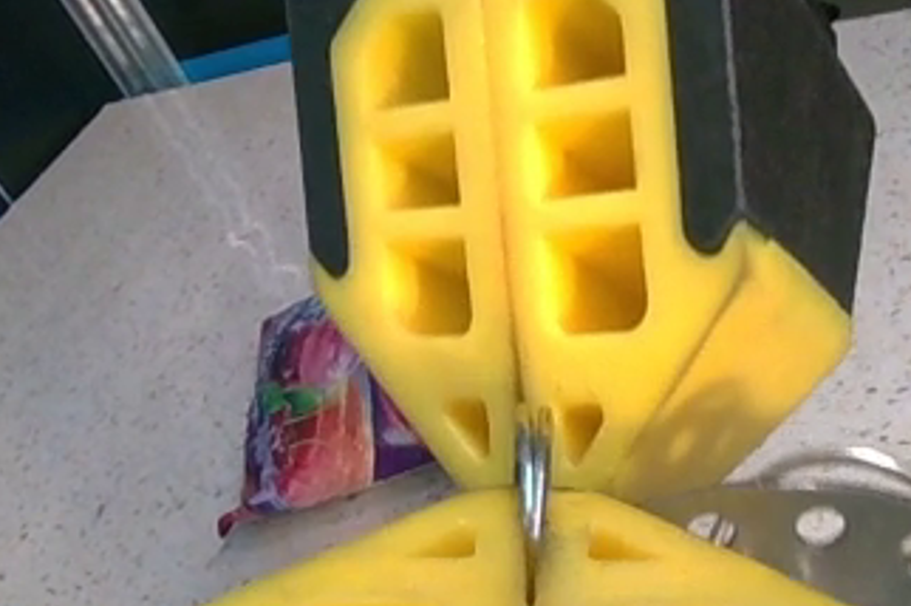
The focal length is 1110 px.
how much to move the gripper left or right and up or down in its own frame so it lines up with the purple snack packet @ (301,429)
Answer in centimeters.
It's 8.7 cm to the left and 21.0 cm down in the gripper's frame.
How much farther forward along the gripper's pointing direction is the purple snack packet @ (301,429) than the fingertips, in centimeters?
25.3 cm or so.
